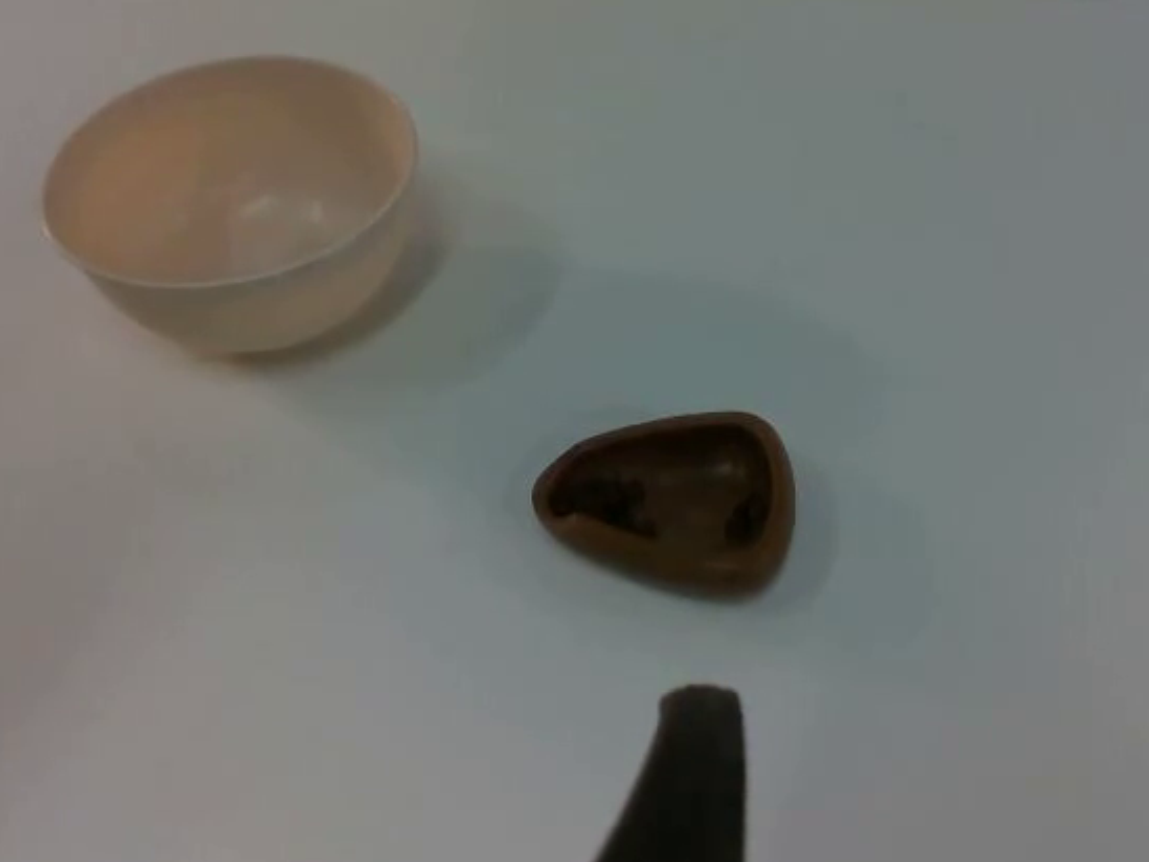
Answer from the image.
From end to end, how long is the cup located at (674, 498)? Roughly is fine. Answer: 4 inches
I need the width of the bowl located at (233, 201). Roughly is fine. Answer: 6 inches
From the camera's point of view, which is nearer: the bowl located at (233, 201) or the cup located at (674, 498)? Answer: The cup
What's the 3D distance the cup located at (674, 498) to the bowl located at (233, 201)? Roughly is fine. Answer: 10 inches
